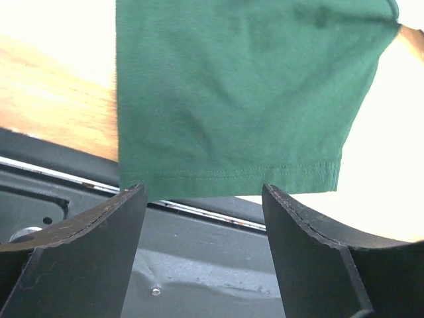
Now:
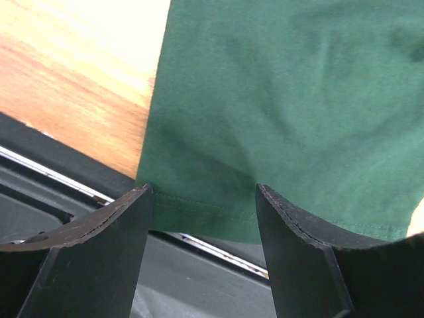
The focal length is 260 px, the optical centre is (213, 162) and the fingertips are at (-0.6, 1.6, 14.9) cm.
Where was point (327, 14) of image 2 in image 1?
[242, 1]
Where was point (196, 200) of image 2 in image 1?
[169, 169]
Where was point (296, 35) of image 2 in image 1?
[221, 21]
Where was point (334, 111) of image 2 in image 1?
[265, 77]
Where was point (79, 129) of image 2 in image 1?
[59, 127]
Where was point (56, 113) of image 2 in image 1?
[37, 116]
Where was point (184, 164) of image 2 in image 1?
[153, 141]
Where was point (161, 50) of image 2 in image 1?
[116, 50]
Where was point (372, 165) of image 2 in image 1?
[303, 116]
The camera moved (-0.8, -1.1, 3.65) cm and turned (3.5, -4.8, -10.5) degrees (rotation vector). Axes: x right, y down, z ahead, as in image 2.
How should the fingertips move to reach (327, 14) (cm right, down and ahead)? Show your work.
In image 1: (242, 1)
Lens distortion: small
Without the rotation = (242, 1) rotated by (-3.5, 4.8, 10.5) degrees = (290, 29)
Shift in x = 290 - 327 = -37 px
Pixels from centre = 290 - 213 = 77 px
Depth = (focal length * move right - pixels from centre * move ahead) / shift = (260 * (-0.8) - 77 * 3.65) / (-37) = (-208 - 281.05) / (-37) = -489.05 / (-37) = 13.2 cm
Right of the camera = (x - centre x) * depth / focal length = (327 - 213) * 13.2 / 260 = 5.8 cm
Down from the camera = (y - centre y) * depth / focal length = (14 - 162) * 13.2 / 260 = -7.5 cm
From the fingertips = (right, down, depth) - fingertips = (5.8, -7.5, 13.2) - (-0.6, 1.6, 14.9) = (6.4, -9.1, -1.7) cm
Would the fingertips close on that exact spot? no
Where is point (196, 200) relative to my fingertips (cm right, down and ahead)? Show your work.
In image 1: (169, 169)
Lens distortion: small
Without the rotation = (169, 169) rotated by (-3.5, 4.8, 10.5) degrees = (189, 179)
Shift in y = 179 - 200 = -21 px
Pixels from centre = 179 - 162 = 17 px
Depth = (focal length * move down - pixels from centre * move ahead) / shift = (260 * (-1.1) - 17 * 3.65) / (-21) = (-286 - 62.05) / (-21) = -348.05 / (-21) = 16.6 cm
Right of the camera = (x - centre x) * depth / focal length = (196 - 213) * 16.6 / 260 = -1.1 cm
Down from the camera = (y - centre y) * depth / focal length = (200 - 162) * 16.6 / 260 = 2.4 cm
From the fingertips = (right, down, depth) - fingertips = (-1.1, 2.4, 16.6) - (-0.6, 1.6, 14.9) = (-0.5, 0.8, 1.7) cm
Would the fingertips close on that exact spot? maybe
